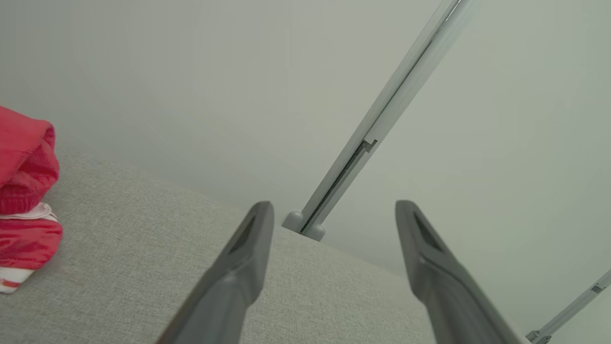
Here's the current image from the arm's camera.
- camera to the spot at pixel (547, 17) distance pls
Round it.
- Estimated at 61 centimeters.
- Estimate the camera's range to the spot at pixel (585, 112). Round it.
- The spot at pixel (585, 112) sits about 70 centimeters away.
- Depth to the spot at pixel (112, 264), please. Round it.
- About 27 centimeters from the camera.
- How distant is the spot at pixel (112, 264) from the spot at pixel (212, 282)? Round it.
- Roughly 24 centimeters.
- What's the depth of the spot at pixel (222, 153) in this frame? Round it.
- Approximately 73 centimeters.
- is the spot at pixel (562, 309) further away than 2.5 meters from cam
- No
